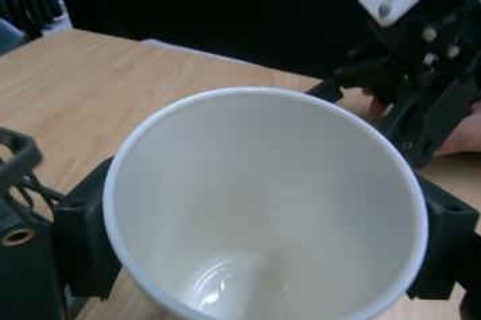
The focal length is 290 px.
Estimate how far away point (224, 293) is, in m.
0.123
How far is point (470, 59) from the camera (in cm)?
17.1
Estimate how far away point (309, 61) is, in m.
1.067
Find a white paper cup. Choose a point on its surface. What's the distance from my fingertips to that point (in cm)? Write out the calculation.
Where the fingertips would meet: at (245, 180), depth ≈ 11.4 cm
White paper cup: at (266, 215), depth ≈ 11.0 cm
Forward = object depth - fingertip depth = 11.0 - 11.4 = -0.4 cm
Right of the fingertips ≈ 0.7 cm
Down from the fingertips ≈ 1.3 cm
Straight-line distance = √(forward² + right² + down²) = √((-0.4)² + 0.7² + 1.3²) = 1.5 cm
